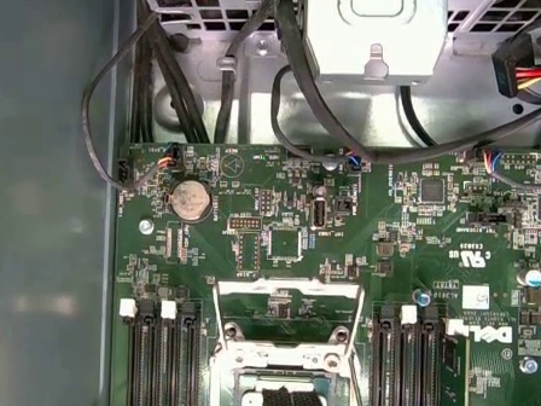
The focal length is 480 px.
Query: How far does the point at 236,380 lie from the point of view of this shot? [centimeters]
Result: ~23.6cm
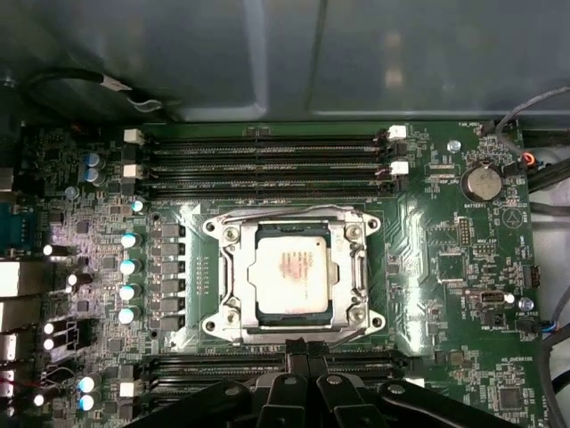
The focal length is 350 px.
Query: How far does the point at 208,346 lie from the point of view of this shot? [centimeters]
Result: ~19.8cm
